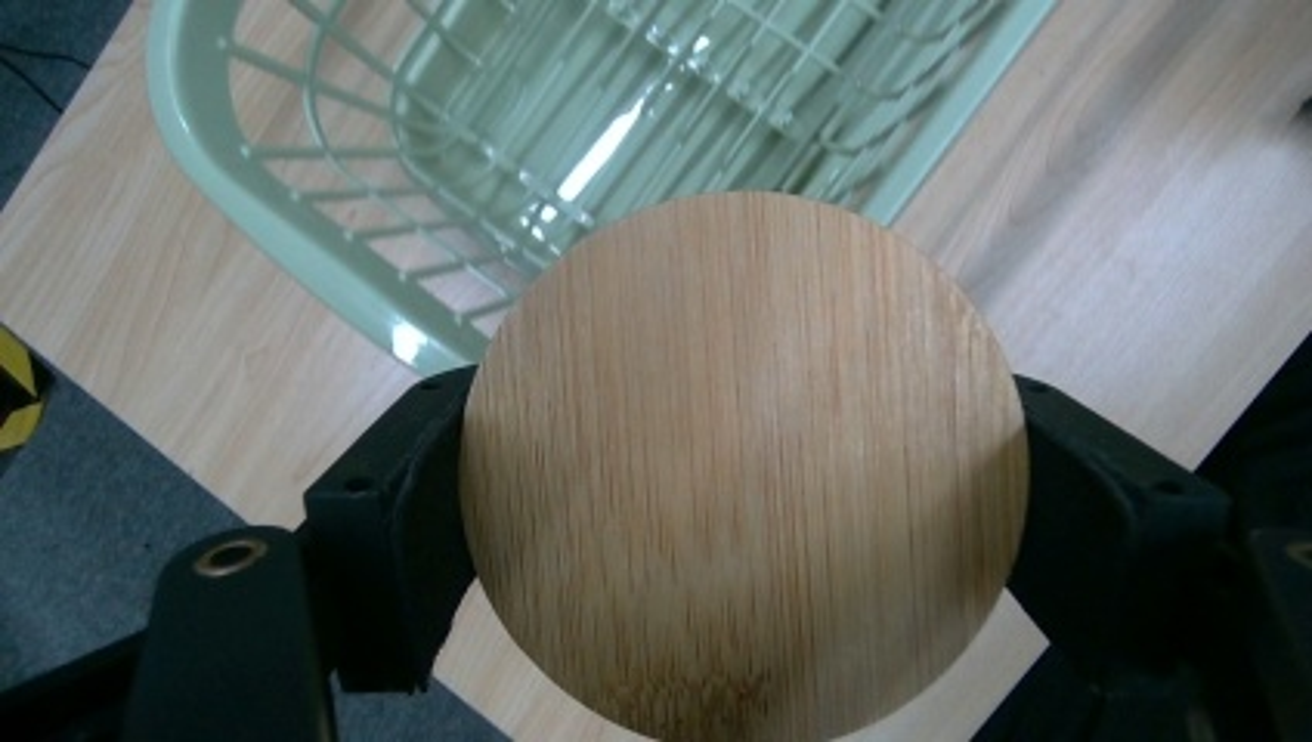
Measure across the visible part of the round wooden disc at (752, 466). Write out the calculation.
True span ≈ 6.1 cm
Opposite edges: (462, 466), (1025, 466)
Span in pixels = 1025 - 462 = 563 px
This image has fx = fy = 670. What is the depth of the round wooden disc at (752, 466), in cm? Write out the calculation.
Distance = focal length · true span / span in pixels = 670 · 6.1 / 563 = 7.3 cm
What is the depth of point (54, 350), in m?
0.390
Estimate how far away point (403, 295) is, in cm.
21.1
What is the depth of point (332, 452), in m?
0.369
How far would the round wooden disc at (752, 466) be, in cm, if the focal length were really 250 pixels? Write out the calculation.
Distance = focal length · true span / span in pixels = 250 · 6.1 / 563 = 2.7 cm
